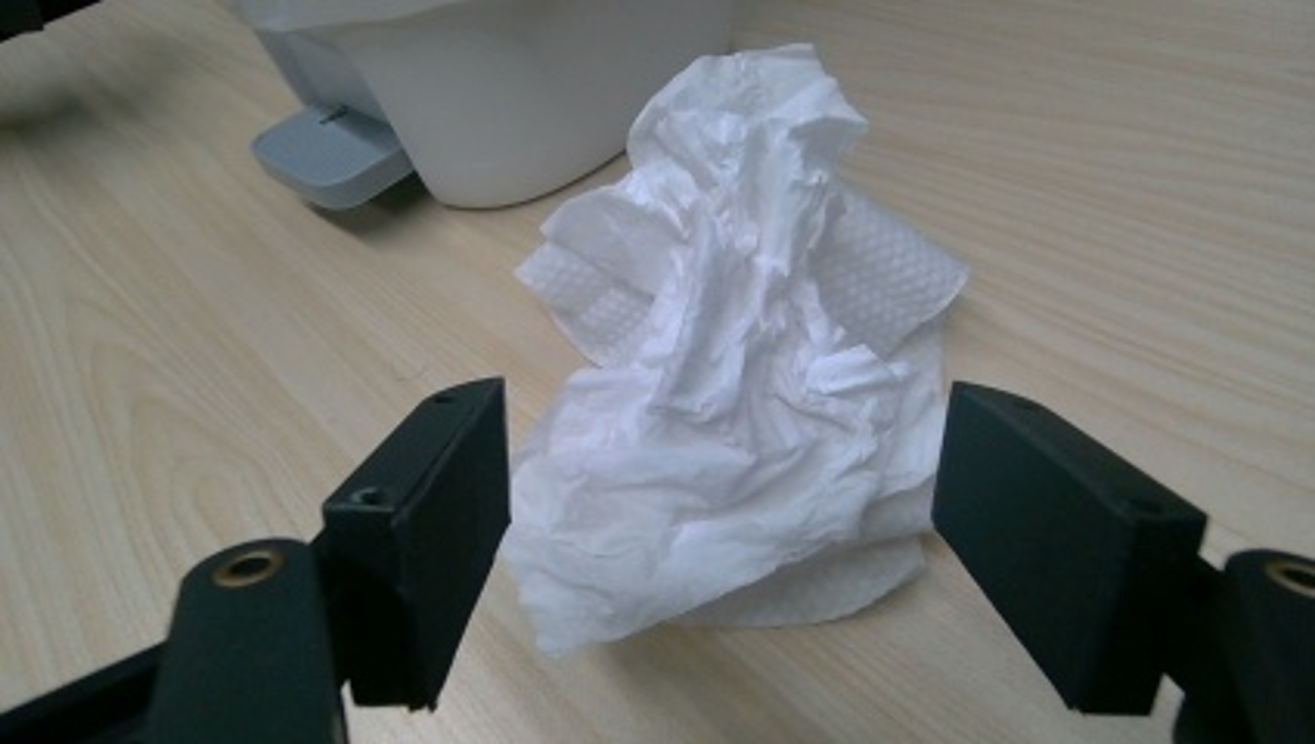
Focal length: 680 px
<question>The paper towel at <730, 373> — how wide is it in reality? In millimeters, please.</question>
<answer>105 mm.</answer>
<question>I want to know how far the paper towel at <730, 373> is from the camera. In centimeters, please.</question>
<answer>14 cm.</answer>
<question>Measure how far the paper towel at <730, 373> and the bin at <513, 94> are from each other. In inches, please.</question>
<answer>5 in.</answer>
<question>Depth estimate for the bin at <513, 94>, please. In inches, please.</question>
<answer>9 in.</answer>
